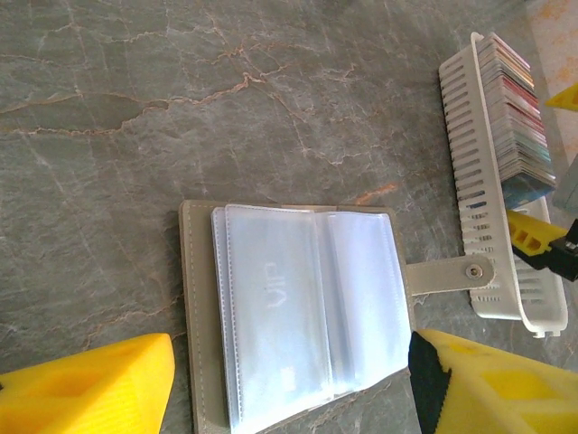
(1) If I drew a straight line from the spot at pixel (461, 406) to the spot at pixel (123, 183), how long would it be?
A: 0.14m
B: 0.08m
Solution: A: 0.14m
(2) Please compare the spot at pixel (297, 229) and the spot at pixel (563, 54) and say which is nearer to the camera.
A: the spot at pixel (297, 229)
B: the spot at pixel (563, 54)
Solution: A: the spot at pixel (297, 229)
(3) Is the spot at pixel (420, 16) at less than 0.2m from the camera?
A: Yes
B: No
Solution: B: No
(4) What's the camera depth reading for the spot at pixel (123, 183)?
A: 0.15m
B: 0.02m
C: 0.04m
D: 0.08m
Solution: A: 0.15m
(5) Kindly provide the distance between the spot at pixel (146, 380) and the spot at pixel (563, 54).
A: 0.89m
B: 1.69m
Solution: A: 0.89m
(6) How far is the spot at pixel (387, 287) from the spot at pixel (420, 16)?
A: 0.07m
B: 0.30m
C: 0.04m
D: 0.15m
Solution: B: 0.30m
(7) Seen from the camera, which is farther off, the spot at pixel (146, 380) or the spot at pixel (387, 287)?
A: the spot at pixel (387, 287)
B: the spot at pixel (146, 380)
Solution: A: the spot at pixel (387, 287)
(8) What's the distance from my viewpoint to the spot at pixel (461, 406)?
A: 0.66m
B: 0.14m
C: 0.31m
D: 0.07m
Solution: D: 0.07m
